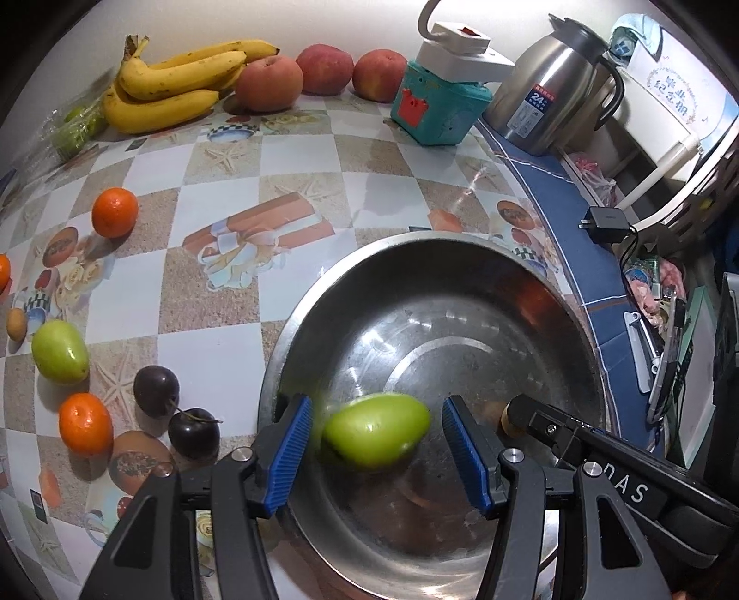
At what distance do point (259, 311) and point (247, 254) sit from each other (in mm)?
41

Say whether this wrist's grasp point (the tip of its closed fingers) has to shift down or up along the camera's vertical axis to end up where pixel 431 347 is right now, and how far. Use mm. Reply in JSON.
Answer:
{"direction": "up", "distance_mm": 20}

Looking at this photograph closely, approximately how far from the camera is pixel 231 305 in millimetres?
151

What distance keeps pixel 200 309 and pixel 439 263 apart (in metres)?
0.151

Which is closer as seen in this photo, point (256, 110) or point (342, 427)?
point (342, 427)

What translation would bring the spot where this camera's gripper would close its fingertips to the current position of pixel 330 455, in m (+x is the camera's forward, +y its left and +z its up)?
(0.004, 0.022, -0.033)

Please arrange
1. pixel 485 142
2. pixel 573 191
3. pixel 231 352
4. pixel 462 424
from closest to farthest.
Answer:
pixel 462 424 → pixel 231 352 → pixel 485 142 → pixel 573 191

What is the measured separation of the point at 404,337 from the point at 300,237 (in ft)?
0.310

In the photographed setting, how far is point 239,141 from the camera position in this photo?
0.640 ft

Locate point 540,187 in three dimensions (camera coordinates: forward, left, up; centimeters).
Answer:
(30.7, -22.7, 18.9)

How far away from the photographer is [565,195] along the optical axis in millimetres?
333

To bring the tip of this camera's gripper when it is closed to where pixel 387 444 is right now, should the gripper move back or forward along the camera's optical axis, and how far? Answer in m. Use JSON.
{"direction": "back", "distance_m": 0.028}

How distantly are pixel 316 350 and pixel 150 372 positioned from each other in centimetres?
9.0

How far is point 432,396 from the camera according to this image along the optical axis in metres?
0.164

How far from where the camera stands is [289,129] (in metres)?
0.216

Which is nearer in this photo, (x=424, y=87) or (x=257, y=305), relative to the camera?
(x=257, y=305)

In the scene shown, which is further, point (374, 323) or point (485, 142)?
point (485, 142)

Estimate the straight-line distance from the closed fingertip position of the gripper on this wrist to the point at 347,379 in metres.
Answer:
0.028

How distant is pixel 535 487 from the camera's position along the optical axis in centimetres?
5.7

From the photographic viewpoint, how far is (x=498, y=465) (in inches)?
2.67

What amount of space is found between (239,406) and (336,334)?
0.066 metres

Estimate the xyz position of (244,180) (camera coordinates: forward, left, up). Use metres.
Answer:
(0.182, 0.100, 0.112)

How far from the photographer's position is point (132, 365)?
121 mm

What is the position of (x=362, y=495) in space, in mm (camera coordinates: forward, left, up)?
(133, 6, -91)

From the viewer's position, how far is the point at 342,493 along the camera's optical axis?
0.130 metres

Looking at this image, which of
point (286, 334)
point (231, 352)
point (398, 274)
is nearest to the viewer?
point (286, 334)

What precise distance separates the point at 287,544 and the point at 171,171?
0.282m
